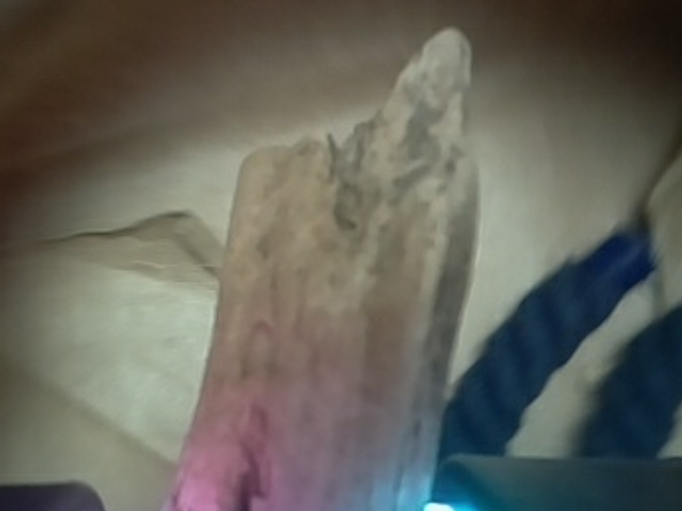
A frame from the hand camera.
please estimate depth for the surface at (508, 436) Around 16.6 cm.
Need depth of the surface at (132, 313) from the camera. Around 16.8 cm.
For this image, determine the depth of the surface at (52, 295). Around 16.6 cm.
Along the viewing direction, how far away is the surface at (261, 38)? Around 16.1 cm.
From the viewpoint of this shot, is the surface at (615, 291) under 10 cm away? No.
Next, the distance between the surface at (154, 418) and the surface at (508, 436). Around 8.9 cm.
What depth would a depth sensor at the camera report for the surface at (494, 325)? Around 17.0 cm.
